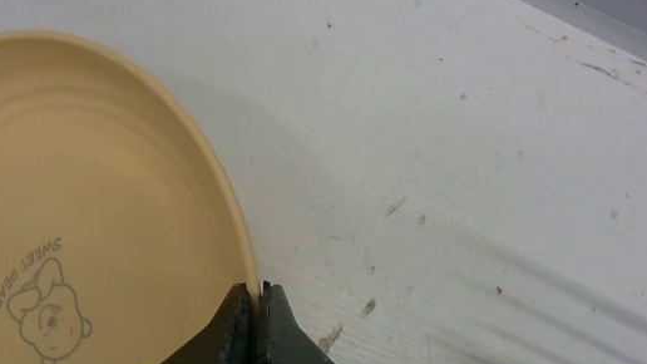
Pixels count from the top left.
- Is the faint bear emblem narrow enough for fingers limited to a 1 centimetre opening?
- No.
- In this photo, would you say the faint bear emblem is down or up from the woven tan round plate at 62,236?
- Down.
